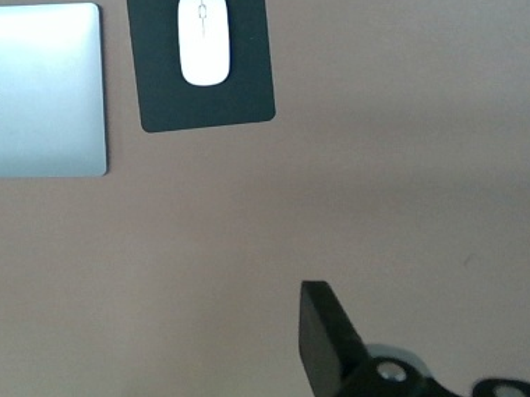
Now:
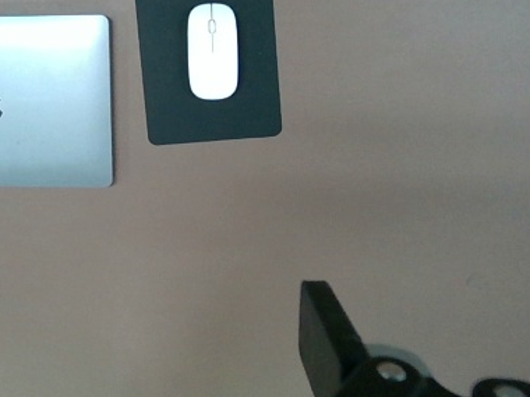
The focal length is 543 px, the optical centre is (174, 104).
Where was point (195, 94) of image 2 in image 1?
[187, 80]
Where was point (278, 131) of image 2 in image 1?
[271, 117]
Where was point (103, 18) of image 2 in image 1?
[94, 6]
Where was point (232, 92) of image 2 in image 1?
[224, 78]
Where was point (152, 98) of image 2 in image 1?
[144, 85]
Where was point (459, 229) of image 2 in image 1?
[456, 210]
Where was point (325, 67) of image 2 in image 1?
[318, 50]
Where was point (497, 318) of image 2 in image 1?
[495, 298]
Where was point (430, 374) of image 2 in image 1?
on the gripper
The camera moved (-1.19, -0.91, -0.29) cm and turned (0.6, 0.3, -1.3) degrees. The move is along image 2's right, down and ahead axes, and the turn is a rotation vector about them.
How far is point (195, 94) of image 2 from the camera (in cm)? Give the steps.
Match in image 1: (187, 80)
Lens distortion: small
Corrected for the turn = (187, 80) rotated by (-0.6, -0.3, 1.3) degrees = (185, 86)
Shift in x = 185 − 195 = -10 px
Pixels from centre = 185 − 174 = 11 px
Depth = (focal length × move right − pixels from centre × move ahead) / shift = (543 × (-1.19) − 11 × (-0.29)) / (-10) = (-646.17 − (-3.19)) / (-10) = -642.98 / (-10) = 64.3 cm
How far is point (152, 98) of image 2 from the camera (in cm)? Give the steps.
Match in image 1: (144, 85)
Lens distortion: small
Corrected for the turn = (144, 85) rotated by (-0.6, -0.3, 1.3) degrees = (142, 90)
Shift in x = 142 − 152 = -10 px
Pixels from centre = 142 − 174 = -32 px
Depth = (focal length × move right − pixels from centre × move ahead) / shift = (543 × (-1.19) − (-32) × (-0.29)) / (-10) = (-646.17 − 9.28) / (-10) = -655.45 / (-10) = 65.5 cm
